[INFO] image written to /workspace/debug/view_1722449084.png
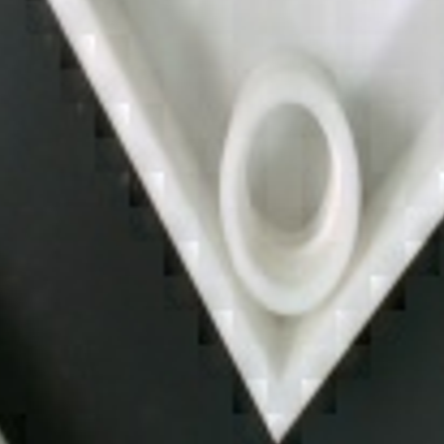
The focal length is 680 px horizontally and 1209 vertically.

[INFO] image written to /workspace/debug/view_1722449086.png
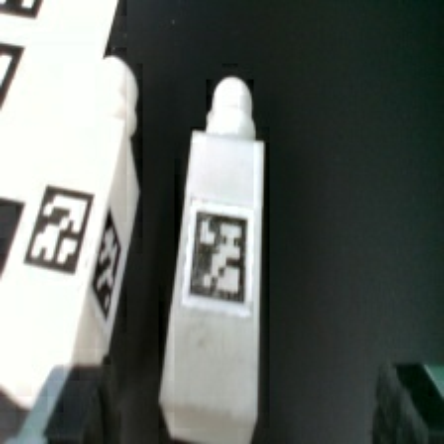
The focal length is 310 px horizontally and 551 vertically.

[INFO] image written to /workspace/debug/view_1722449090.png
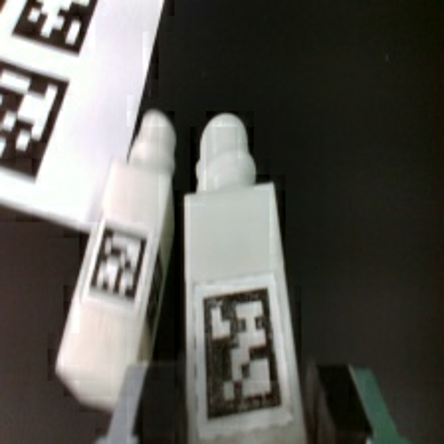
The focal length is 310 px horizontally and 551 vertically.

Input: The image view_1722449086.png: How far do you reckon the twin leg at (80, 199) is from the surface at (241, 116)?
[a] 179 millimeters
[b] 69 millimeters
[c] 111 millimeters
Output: [b] 69 millimeters
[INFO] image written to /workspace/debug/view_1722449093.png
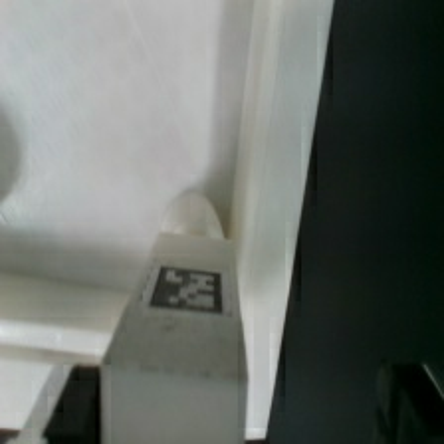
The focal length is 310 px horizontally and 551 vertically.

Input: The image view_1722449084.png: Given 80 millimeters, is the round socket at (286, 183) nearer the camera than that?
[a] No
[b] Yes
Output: [a] No
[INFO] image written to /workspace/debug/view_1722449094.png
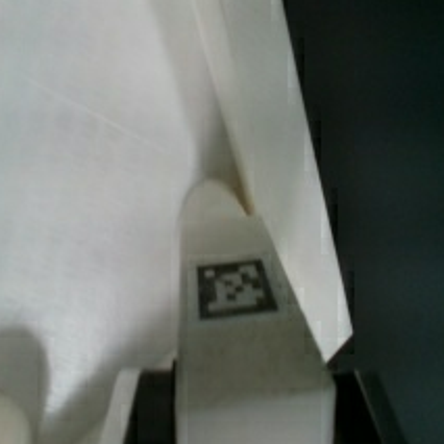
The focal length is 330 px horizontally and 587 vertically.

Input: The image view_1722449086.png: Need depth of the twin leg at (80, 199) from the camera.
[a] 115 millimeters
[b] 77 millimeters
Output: [a] 115 millimeters
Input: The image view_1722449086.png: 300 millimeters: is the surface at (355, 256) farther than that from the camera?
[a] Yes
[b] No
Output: [b] No
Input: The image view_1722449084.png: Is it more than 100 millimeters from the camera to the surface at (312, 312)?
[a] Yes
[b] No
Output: [a] Yes
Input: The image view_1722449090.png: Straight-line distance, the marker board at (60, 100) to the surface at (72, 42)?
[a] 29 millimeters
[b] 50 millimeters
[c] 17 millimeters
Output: [a] 29 millimeters
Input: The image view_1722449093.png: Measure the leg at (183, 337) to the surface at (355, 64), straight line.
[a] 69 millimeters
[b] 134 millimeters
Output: [b] 134 millimeters
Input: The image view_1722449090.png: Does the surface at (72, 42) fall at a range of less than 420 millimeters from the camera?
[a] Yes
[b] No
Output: [a] Yes
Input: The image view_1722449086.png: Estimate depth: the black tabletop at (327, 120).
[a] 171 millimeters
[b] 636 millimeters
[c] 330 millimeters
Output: [a] 171 millimeters
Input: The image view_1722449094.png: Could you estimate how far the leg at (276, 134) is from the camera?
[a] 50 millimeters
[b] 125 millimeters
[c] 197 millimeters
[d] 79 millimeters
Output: [b] 125 millimeters
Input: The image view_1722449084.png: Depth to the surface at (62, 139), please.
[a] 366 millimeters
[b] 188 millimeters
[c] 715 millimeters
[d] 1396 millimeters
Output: [b] 188 millimeters
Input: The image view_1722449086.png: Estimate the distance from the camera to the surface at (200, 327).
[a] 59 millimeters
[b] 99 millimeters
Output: [b] 99 millimeters
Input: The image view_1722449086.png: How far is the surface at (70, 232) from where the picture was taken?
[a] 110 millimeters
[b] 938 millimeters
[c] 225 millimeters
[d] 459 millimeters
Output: [a] 110 millimeters
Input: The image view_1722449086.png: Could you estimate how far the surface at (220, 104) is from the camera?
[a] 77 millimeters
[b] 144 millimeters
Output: [b] 144 millimeters
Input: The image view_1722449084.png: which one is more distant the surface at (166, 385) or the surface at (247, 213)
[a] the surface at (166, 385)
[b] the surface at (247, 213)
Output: [a] the surface at (166, 385)
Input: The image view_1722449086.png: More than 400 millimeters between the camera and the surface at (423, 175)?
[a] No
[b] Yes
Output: [a] No
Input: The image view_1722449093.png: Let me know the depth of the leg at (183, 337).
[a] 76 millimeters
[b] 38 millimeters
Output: [a] 76 millimeters
